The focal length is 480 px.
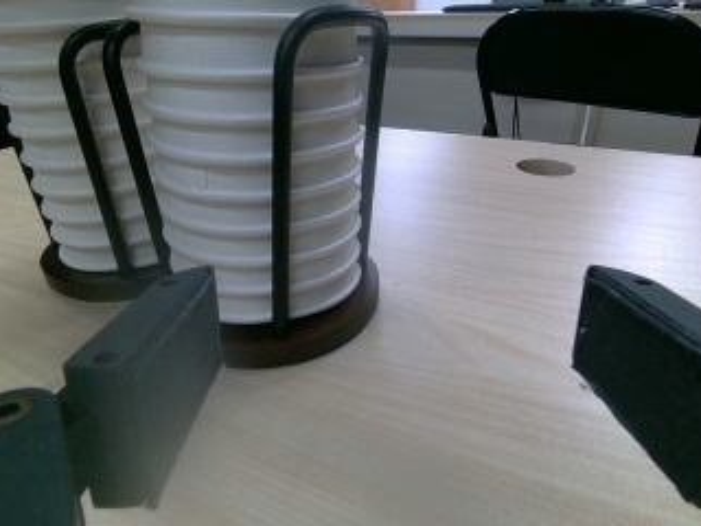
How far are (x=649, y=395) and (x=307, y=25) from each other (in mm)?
133

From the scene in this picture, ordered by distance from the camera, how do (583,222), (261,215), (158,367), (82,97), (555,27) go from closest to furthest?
1. (158,367)
2. (261,215)
3. (82,97)
4. (583,222)
5. (555,27)

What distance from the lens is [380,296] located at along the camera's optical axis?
0.24 metres

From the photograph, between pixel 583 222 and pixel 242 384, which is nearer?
pixel 242 384

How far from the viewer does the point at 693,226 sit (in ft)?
1.00

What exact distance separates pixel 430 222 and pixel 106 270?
0.20 meters

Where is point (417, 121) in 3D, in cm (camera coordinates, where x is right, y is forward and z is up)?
(23.5, 166.6, 49.6)

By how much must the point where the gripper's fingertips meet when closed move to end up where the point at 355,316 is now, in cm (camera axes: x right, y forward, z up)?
(-0.8, 10.1, -1.8)

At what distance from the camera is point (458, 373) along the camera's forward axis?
194 millimetres

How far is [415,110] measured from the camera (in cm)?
165.0

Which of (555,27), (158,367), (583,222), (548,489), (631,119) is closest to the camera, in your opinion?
(158,367)

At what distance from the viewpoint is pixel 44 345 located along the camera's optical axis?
21.8 cm

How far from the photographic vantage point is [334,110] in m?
0.17

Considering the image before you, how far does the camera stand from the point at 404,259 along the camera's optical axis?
0.28m

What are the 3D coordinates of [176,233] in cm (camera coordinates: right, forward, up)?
(-7.2, 19.7, 1.2)

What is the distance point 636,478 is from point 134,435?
15.2 centimetres

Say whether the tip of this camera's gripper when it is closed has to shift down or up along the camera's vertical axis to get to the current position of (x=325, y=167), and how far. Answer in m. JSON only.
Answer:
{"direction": "up", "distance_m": 0.043}

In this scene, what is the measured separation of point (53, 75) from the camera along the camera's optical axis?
8.10 inches

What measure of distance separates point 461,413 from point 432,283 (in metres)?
0.09

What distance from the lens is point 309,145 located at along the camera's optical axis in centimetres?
17.4

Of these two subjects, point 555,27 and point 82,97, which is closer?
point 82,97

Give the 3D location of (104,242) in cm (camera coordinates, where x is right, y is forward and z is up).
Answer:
(-12.5, 24.3, 1.1)

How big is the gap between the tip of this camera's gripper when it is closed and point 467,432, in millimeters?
83

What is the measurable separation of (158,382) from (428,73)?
5.428 feet

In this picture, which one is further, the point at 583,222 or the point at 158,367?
the point at 583,222

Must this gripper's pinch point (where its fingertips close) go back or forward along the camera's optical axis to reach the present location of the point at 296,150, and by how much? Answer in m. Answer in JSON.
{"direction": "forward", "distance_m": 0.059}

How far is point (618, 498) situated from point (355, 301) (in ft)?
0.40
